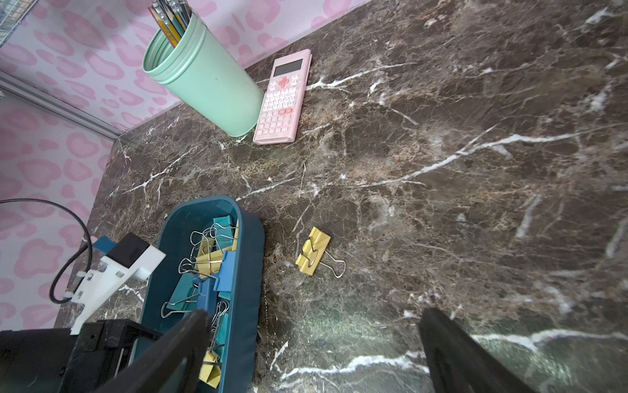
aligned with the yellow clip seen at <315, 246> within 5 cm? Return a boolean.
=> False
Report the depth value at the yellow clip seen at <315, 246>. Use centimetres.
=> Roughly 26.3 cm
